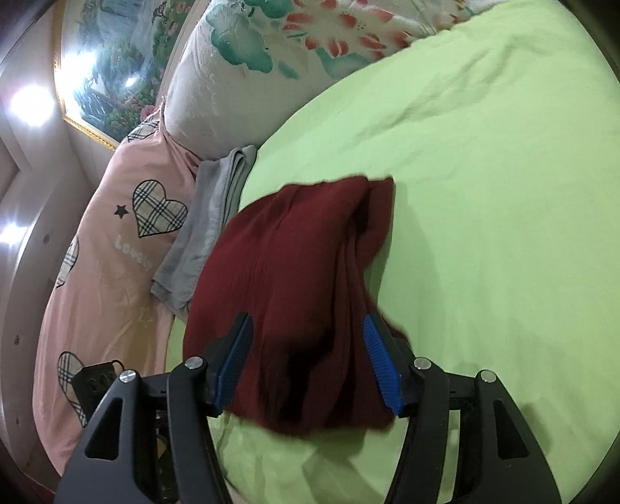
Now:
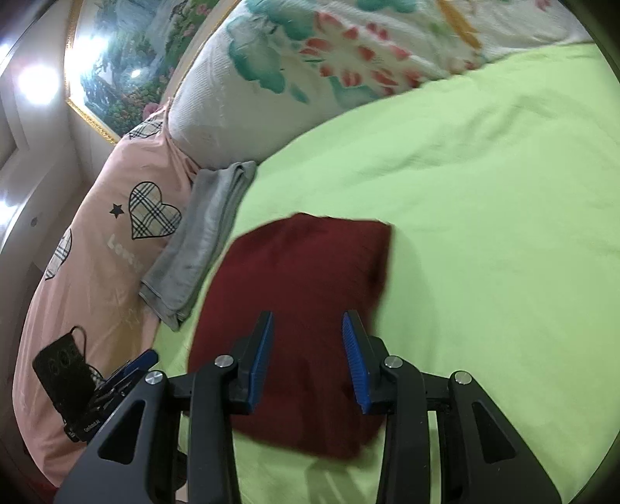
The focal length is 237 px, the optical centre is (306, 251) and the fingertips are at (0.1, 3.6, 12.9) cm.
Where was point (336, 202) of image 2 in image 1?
[334, 168]
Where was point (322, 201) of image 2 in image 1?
[321, 170]
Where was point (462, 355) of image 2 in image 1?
[469, 322]
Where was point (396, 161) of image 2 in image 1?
[393, 117]
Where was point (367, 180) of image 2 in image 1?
[365, 140]
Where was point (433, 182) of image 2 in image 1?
[433, 131]
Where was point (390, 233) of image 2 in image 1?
[392, 188]
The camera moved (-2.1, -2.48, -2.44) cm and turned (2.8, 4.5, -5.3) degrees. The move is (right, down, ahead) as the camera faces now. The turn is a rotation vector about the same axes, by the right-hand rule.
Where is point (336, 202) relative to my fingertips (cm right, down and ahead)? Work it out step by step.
Match in image 1: (334, 168)
Lens distortion: too large to triangulate
Depth ≈ 34.9 cm
Right of the camera = (x − centre x) × depth ÷ focal length = (336 − 306) × 34.9 ÷ 237 = 4.4 cm
Down from the camera = (y − centre y) × depth ÷ focal length = (202 − 251) × 34.9 ÷ 237 = -7.2 cm
Offset = (right, down, depth) − fingertips = (4.4, -7.2, 34.9) − (0.1, 3.6, 12.9) = (4.3, -10.8, 22.0) cm
Between the fingers? no
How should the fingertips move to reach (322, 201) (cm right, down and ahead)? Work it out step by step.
Match in image 1: (321, 170)
Lens distortion: too large to triangulate
Depth ≈ 37.1 cm
Right of the camera ≈ 2.6 cm
Down from the camera ≈ -8.0 cm
Offset = (right, down, depth) − fingertips = (2.6, -8.0, 37.1) − (0.1, 3.6, 12.9) = (2.5, -11.6, 24.2) cm
Between the fingers? no
